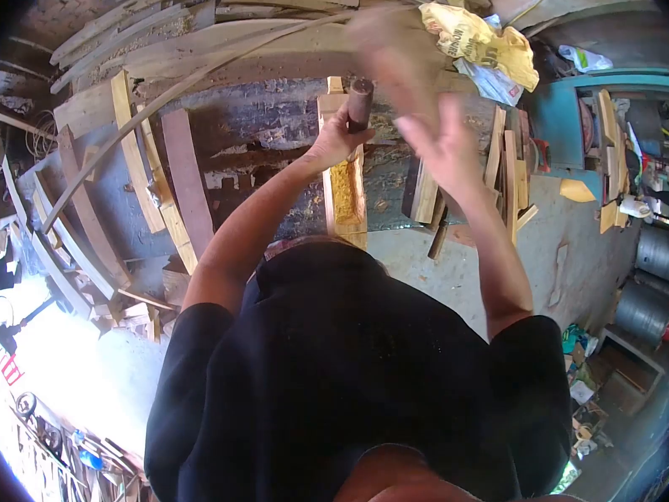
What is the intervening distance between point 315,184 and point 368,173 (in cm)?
13.0

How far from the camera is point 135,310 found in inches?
45.90

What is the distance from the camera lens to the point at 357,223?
58.3 centimetres

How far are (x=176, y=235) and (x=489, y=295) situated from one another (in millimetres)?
650

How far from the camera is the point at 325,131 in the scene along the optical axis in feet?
1.176

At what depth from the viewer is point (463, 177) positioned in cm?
25.3

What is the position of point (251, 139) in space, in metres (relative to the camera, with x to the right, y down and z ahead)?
(-0.194, -0.256, 0.539)

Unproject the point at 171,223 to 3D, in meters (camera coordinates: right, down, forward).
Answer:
(-0.394, -0.067, 0.532)

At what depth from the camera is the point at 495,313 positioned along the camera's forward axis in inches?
12.47

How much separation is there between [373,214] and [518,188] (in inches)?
19.33

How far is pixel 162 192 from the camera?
0.508 m

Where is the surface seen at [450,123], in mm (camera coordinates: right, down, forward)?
(120, -133, 228)

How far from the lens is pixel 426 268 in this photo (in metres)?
1.481

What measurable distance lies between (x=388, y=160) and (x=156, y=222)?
0.591 m

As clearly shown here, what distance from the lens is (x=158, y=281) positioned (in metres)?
1.217

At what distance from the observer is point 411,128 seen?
244 millimetres

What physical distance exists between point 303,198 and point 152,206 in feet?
1.257

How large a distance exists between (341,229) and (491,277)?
0.343m
